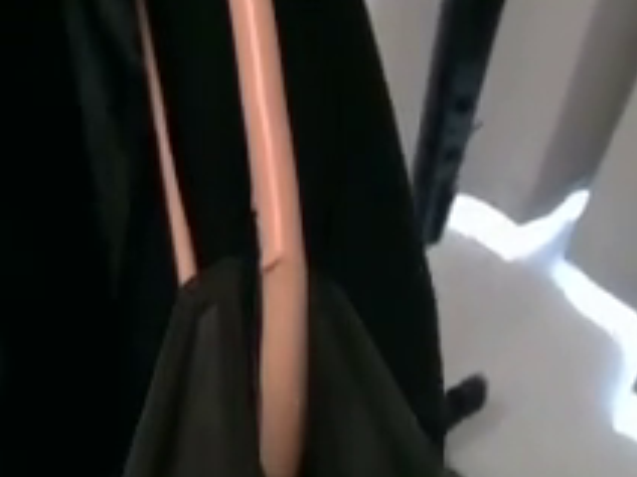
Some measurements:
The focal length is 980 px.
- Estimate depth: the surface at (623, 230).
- about 1.45 metres
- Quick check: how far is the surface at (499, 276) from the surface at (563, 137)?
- about 0.23 metres
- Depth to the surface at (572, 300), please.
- about 1.44 metres
